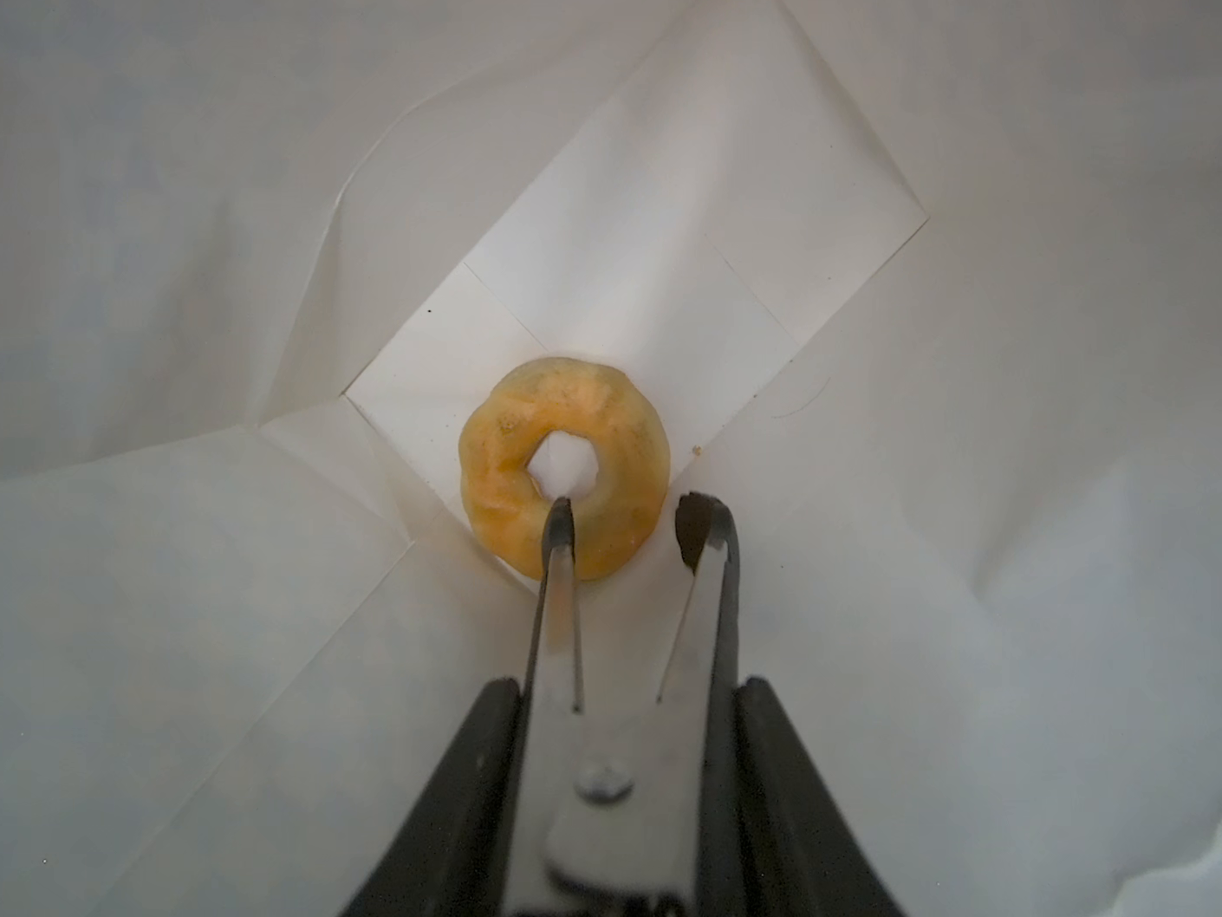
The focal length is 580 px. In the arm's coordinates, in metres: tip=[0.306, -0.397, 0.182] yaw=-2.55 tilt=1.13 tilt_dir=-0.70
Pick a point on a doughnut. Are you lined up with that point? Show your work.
Doughnut: pixel (558, 393)
Where the gripper would land if it went straight down: (619, 722)
Gap right in the image ≈ -0.056 m
Gap up in the image ≈ 0.108 m
Image right, in the arm's axes = (cos(yaw), sin(yaw)) = (cos(-2.55), sin(-2.55)) = (-0.830, -0.558)
Image up, in the arm's axes = (-sin(yaw), cos(yaw)) = (0.558, -0.830)
Move = gap right × image right + gap up × image up = -0.056 × (-0.830, -0.558) + 0.108 × (0.558, -0.830) = (0.107, -0.058) m
New position = tip + move = (0.306, -0.397) + (0.107, -0.058) = (0.413, -0.455) m
Length of the move = √(0.107² + (-0.058)²) = 0.122 m
Lined up (within 0.02 m)? 0.122 ≥ 0.02, so no
